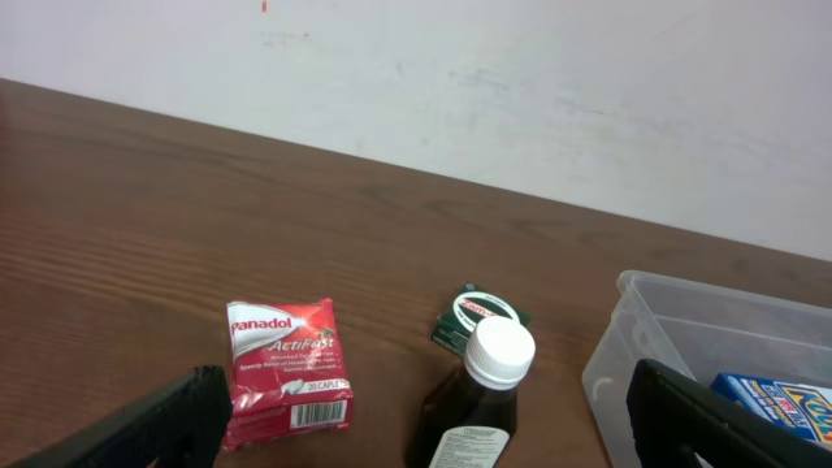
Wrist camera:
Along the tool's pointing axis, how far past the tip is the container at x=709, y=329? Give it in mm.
180 millimeters
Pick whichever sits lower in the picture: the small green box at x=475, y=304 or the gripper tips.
the gripper tips
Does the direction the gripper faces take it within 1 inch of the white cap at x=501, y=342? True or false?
false
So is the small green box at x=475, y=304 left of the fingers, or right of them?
right
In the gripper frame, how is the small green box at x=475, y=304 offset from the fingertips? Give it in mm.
46 millimeters to the right; 132 millimeters down; 217 millimeters forward
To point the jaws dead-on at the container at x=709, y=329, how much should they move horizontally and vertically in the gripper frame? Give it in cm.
21.7 centimeters to the right; 12.9 centimeters down
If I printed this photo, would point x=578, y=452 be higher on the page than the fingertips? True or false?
false
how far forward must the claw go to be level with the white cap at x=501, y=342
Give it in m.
0.083 meters
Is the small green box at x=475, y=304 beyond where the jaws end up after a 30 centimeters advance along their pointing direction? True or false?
false
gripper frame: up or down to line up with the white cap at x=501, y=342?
down
